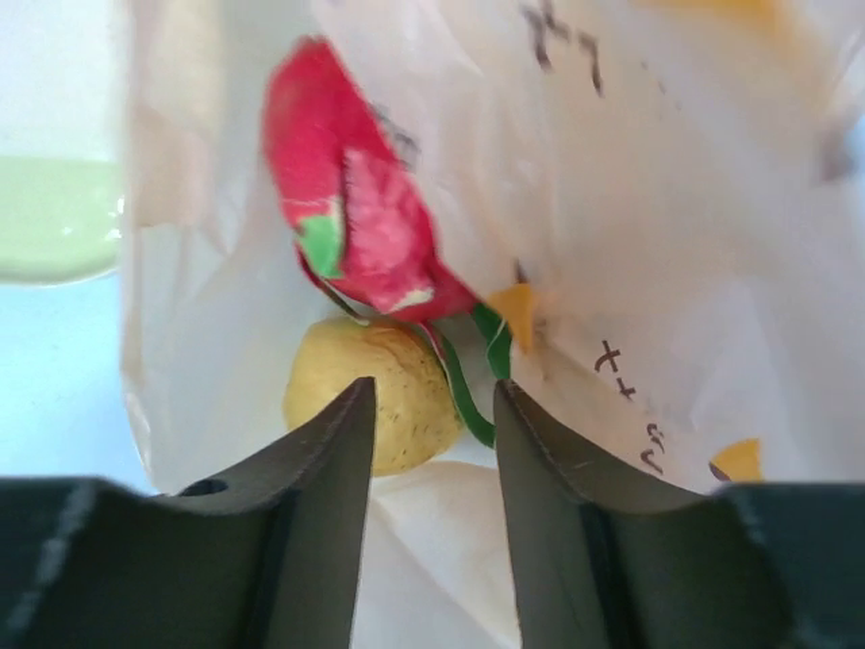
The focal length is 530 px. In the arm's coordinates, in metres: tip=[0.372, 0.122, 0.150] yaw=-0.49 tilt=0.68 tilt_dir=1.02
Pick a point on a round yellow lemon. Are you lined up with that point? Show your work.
Round yellow lemon: at (399, 357)
Where the gripper would land if lowered straight down: (427, 324)
Offset right in the image ≈ -0.012 m
Offset up in the image ≈ -0.011 m
Image right, in the arm's axes = (cos(yaw), sin(yaw)) = (cos(-0.49), sin(-0.49)) = (0.882, -0.471)
Image up, in the arm's axes = (-sin(yaw), cos(yaw)) = (0.471, 0.882)
Move = offset right × image right + offset up × image up = -0.012 × (0.882, -0.471) + (-0.011) × (0.471, 0.882) = (-0.016, -0.004) m
Target = tip + move = (0.372, 0.122) + (-0.016, -0.004) = (0.356, 0.118) m
Distance to move = √((-0.016)² + (-0.004)²) = 0.016 m
Lined up (within 0.02 m)? 0.016 < 0.02, so yes
